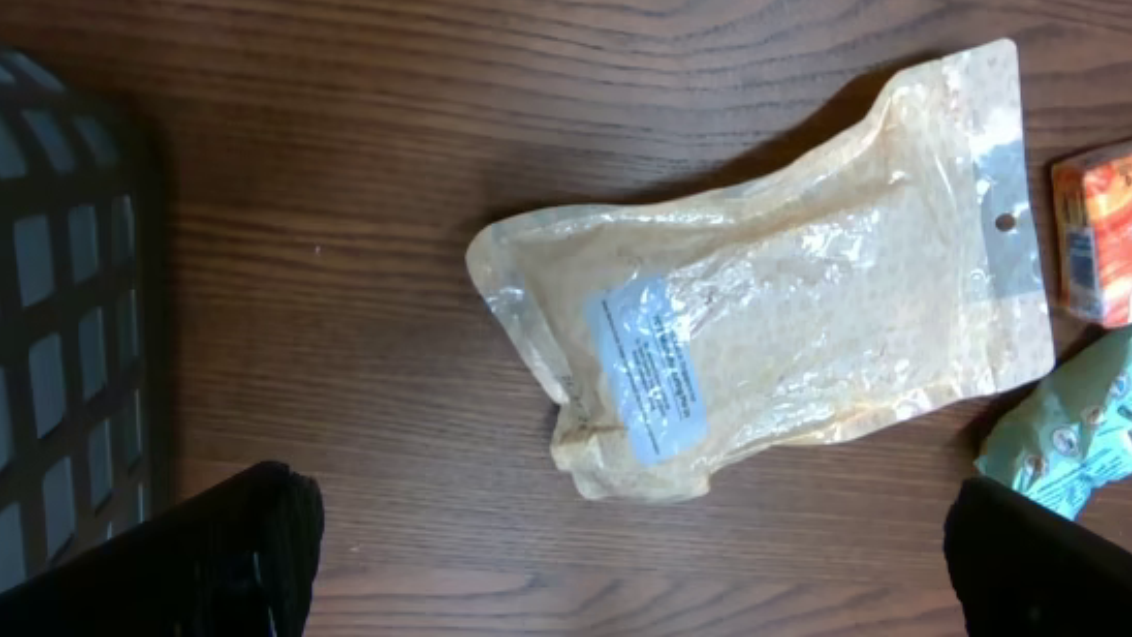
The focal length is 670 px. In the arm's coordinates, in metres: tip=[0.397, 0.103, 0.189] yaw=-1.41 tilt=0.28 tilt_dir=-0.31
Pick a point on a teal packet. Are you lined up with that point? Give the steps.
Teal packet: at (1099, 427)
Spot straight below the gripper: (568, 265)
Offset right in the image ≈ 0.236 m
Offset up in the image ≈ -0.079 m
Image right, in the arm's axes = (cos(yaw), sin(yaw)) = (cos(-1.41), sin(-1.41)) = (0.160, -0.987)
Image up, in the arm's axes = (-sin(yaw), cos(yaw)) = (0.987, 0.160)
Move = offset right · image right + offset up · image up = 0.236 · (0.160, -0.987) + (-0.079) · (0.987, 0.160) = (-0.040, -0.246) m
Goal = tip + move = (0.397, 0.103) + (-0.040, -0.246) = (0.357, -0.143) m
Distance to move = √((-0.040)² + (-0.246)²) = 0.249 m
Lined up (within 0.02 m)? 0.249 ≥ 0.02, so no
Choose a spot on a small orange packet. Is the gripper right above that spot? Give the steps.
Small orange packet: at (1130, 199)
Spot straight below the gripper: (568, 265)
Offset right in the image ≈ 0.238 m
Offset up in the image ≈ 0.023 m
Image right, in the arm's axes = (cos(yaw), sin(yaw)) = (cos(-1.41), sin(-1.41)) = (0.160, -0.987)
Image up, in the arm's axes = (-sin(yaw), cos(yaw)) = (0.987, 0.160)
Move = offset right · image right + offset up · image up = 0.238 · (0.160, -0.987) + 0.023 · (0.987, 0.160) = (0.061, -0.231) m
Goal = tip + move = (0.397, 0.103) + (0.061, -0.231) = (0.458, -0.128) m
Distance to move = √(0.061² + (-0.231)²) = 0.239 m
Lined up (within 0.02 m)? 0.239 ≥ 0.02, so no
